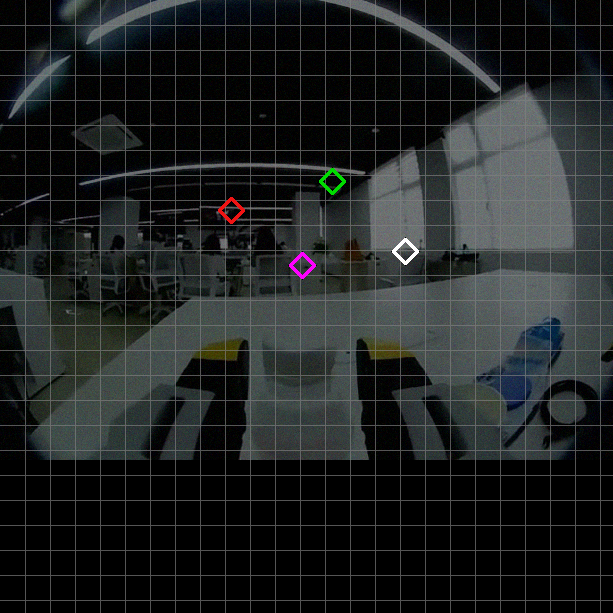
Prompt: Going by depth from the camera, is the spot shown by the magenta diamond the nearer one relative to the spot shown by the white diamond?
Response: Yes.

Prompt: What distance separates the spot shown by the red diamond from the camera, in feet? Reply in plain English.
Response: 11.1 feet.

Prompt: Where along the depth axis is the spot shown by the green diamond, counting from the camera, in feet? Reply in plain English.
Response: Approximately 18.3 feet.

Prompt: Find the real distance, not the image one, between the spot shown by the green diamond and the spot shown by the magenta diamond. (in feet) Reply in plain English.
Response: Just about 10.1 feet.

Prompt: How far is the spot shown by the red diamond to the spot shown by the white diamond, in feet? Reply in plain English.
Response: It's about 10.4 feet.

